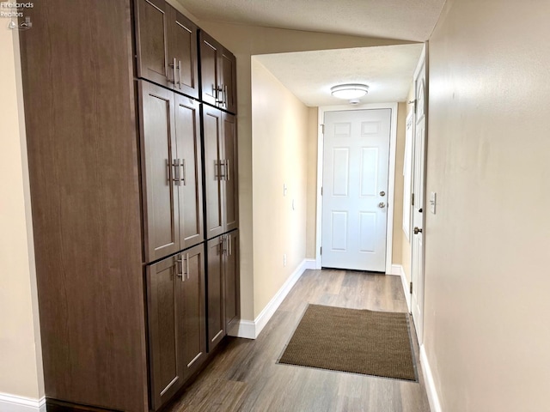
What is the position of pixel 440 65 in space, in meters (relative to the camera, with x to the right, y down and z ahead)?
(0.90, -0.77, 1.97)

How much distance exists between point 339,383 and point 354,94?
2.62 m

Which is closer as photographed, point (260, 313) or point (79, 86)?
point (79, 86)

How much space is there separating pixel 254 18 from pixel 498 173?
205cm

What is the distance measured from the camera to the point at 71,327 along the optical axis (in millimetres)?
1812

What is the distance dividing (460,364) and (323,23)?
2086 mm

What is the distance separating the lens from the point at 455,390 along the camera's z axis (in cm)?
150

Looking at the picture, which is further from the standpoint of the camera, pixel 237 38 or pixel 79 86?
pixel 237 38

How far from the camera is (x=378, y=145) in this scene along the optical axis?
4477 mm

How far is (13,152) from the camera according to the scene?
1761 millimetres

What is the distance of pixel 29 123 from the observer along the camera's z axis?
1752 mm

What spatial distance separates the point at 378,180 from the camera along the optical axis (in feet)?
14.9

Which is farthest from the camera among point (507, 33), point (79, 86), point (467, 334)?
point (79, 86)

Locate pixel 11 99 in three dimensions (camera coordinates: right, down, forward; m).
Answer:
(-1.26, -0.51, 1.73)

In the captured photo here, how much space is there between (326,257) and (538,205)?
162 inches

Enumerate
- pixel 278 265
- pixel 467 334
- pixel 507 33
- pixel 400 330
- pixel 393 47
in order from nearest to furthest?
pixel 507 33
pixel 467 334
pixel 393 47
pixel 400 330
pixel 278 265

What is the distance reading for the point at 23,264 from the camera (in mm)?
1819

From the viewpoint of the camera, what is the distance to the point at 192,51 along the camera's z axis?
6.86 ft

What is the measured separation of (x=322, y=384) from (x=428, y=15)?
2269 mm

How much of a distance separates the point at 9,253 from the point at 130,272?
677 millimetres

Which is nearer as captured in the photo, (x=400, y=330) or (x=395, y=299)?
(x=400, y=330)

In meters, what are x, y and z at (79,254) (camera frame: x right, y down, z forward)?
(-0.95, 0.24, 1.76)

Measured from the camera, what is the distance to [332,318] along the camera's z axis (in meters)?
3.23
